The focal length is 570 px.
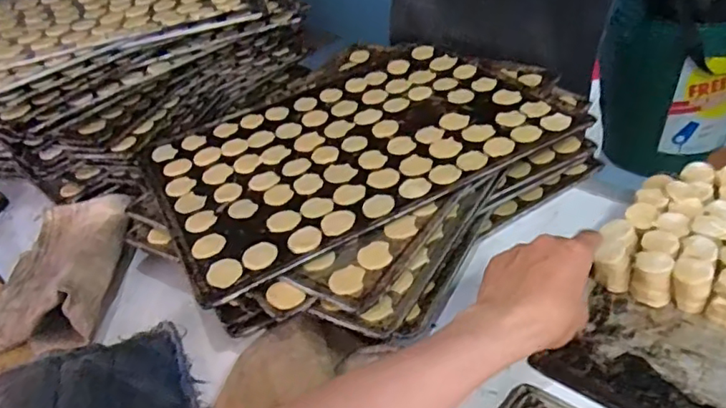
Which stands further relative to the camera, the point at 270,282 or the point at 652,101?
the point at 652,101

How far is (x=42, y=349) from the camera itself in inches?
21.19

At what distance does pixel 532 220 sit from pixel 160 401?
16.90 inches

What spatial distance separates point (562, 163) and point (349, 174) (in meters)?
0.239

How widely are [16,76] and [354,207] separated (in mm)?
436

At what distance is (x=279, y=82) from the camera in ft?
3.208

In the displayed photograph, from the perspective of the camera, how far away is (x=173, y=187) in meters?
0.640

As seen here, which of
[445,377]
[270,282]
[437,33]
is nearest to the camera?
[445,377]

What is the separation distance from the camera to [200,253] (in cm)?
53.9

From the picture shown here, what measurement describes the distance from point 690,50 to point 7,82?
67.83 inches

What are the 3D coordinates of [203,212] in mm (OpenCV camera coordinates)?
(-166, 9, 592)

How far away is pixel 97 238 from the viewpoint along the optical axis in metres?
0.654

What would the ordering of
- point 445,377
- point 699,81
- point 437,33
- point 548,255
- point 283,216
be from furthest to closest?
point 699,81 > point 437,33 > point 283,216 > point 548,255 > point 445,377

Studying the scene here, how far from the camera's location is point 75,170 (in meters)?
0.761

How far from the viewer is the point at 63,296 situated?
1.753 ft

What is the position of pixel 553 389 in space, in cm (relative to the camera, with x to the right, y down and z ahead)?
(15.9, 15.5, 47.4)

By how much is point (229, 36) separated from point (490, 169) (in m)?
0.435

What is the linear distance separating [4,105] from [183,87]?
24.6 cm

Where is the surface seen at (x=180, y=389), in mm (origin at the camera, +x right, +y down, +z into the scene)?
(-165, 168, 515)

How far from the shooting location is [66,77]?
678 millimetres

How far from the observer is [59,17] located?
2.739 feet

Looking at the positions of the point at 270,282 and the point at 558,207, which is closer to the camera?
the point at 270,282

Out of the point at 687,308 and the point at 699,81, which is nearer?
the point at 687,308
